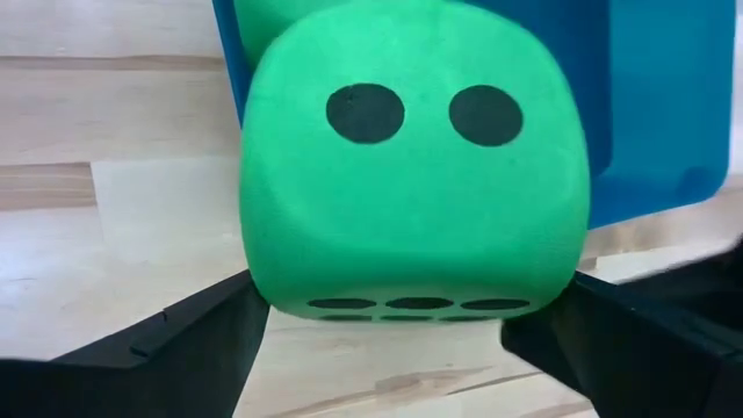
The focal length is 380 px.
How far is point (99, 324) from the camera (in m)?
0.202
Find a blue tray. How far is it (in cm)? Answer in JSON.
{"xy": [643, 51], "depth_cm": 23.6}
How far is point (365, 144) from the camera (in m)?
0.065
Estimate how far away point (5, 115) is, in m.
0.176
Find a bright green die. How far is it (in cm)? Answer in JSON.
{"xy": [413, 201], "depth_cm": 6.4}
